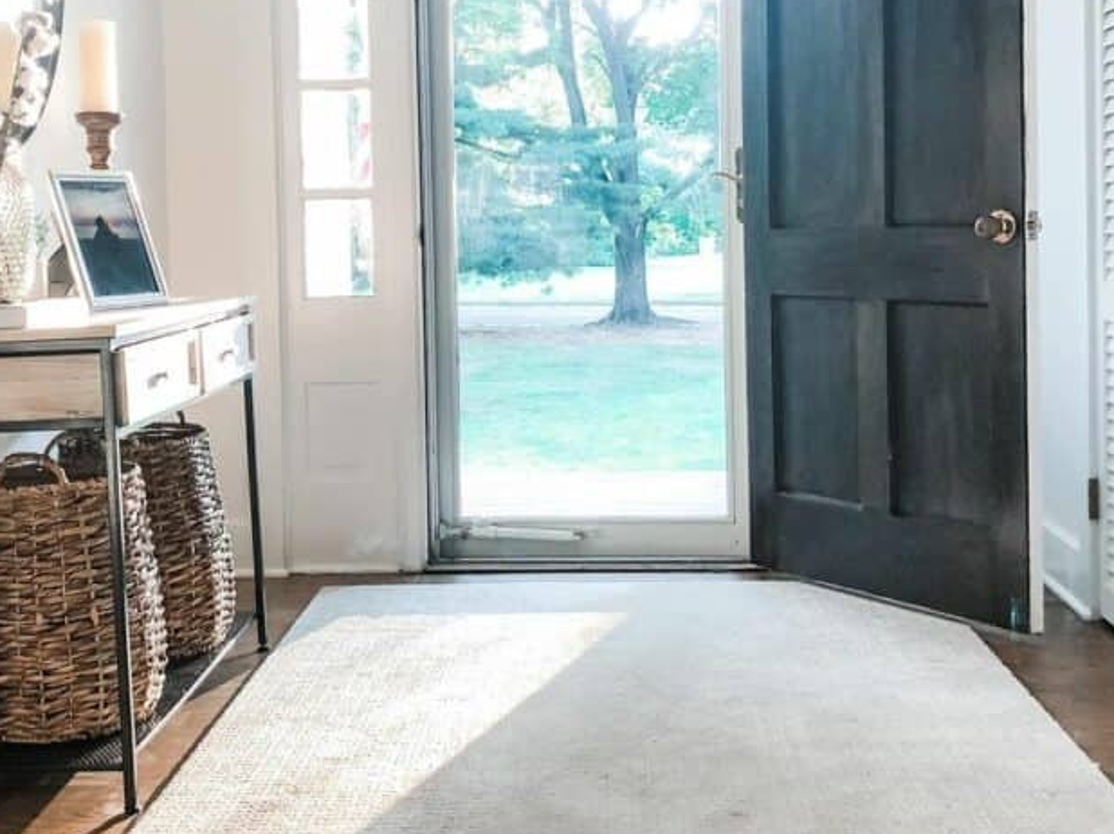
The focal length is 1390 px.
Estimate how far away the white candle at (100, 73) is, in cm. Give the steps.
Endpoints: (100, 20), (98, 114)
Physical size ≈ 20.2 cm
Size in the image = √((100 - 98)² + (114 - 20)²) = 94 px
Depth = focal length × physical size / size in the image = 1390 × 20.2 / 94 = 298.7 cm
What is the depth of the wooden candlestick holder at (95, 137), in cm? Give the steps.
Endpoints: (97, 110), (97, 171)
Physical size ≈ 13.2 cm
Size in the image = 171 - 110 = 61 px
Depth = focal length × physical size / size in the image = 1390 × 13.2 / 61 = 300.8 cm
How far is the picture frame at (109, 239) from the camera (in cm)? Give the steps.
Endpoints: (86, 171), (129, 306)
Physical size ≈ 28.8 cm
Size in the image = √((129 - 86)² + (306 - 171)²) = 142 px
Depth = focal length × physical size / size in the image = 1390 × 28.8 / 142 = 281.9 cm
